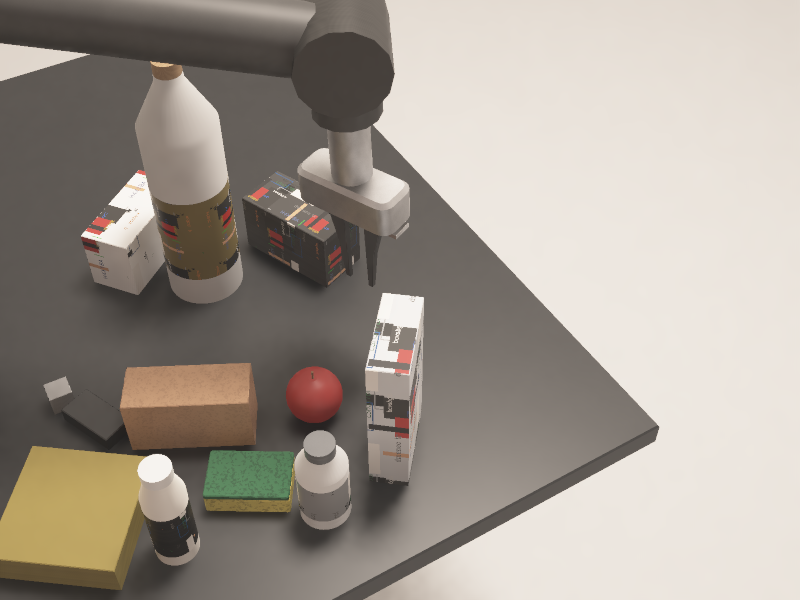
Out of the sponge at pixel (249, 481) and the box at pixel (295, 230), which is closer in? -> The sponge
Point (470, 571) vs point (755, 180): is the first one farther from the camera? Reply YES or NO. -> NO
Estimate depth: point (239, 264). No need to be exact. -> 1.3 m
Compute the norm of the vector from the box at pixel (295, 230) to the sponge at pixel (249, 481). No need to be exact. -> 0.3 m
